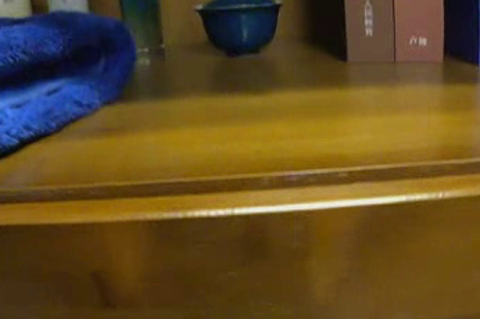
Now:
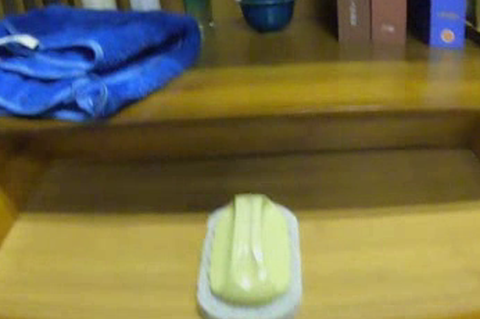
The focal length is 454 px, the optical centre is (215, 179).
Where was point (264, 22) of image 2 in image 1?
[235, 40]
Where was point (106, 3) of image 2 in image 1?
[11, 14]
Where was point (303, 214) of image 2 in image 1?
out of view
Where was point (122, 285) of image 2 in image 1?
out of view
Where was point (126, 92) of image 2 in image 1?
out of view
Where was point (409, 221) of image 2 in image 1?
out of view
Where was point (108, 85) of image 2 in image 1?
out of view
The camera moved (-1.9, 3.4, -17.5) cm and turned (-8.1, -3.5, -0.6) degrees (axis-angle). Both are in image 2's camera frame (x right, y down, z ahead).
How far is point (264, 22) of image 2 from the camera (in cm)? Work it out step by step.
Same point in image 1: (235, 40)
Lens distortion: too large to triangulate
Depth ≈ 49.5 cm
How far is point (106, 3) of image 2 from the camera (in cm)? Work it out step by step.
Same point in image 1: (11, 14)
Lens distortion: too large to triangulate
Depth ≈ 51.6 cm
